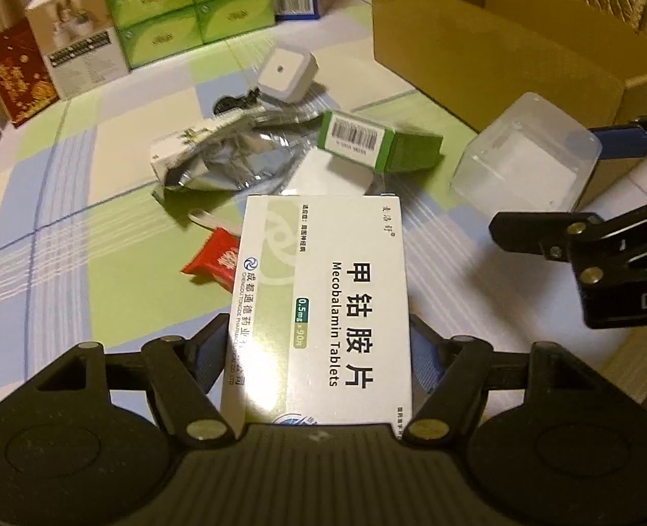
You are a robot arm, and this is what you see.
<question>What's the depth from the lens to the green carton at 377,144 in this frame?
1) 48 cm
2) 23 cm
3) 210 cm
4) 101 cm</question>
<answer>2</answer>
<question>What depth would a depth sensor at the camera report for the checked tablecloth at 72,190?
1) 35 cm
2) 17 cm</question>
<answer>1</answer>
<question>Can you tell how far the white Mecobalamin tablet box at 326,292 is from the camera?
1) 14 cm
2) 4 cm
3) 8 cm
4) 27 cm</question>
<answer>1</answer>
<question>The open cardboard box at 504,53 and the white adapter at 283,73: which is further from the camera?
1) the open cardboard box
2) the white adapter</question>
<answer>2</answer>
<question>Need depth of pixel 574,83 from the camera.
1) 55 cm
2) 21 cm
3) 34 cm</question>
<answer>2</answer>
